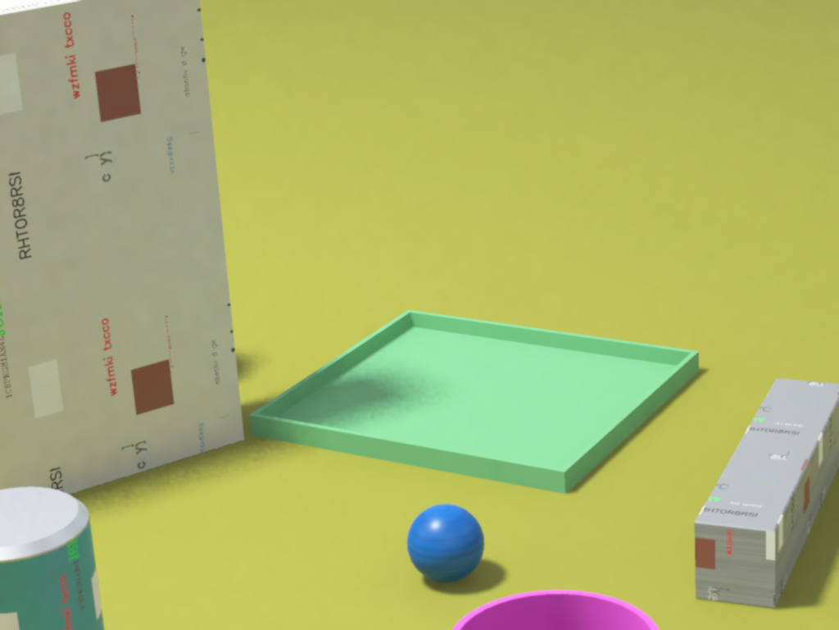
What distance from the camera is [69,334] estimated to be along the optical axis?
1139 millimetres

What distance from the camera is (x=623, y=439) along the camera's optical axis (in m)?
1.190

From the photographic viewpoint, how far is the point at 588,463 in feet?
3.774

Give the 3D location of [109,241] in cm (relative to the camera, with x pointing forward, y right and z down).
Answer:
(113.8, -17.5, -4.1)

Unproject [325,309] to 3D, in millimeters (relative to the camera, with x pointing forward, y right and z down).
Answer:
(1430, -66, -4)

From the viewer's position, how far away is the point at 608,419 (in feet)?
3.978

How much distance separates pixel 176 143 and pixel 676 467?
1.109 ft

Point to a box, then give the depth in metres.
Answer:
[768,495], 1.013 metres

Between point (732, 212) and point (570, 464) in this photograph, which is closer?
point (570, 464)

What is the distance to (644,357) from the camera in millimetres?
1295

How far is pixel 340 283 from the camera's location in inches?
58.28

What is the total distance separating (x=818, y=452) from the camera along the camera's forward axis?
1072 millimetres

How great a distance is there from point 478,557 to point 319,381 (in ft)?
0.938

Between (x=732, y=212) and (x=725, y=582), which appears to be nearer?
(x=725, y=582)

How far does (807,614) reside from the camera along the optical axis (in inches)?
38.79

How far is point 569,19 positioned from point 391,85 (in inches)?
12.64

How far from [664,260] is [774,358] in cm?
20.7
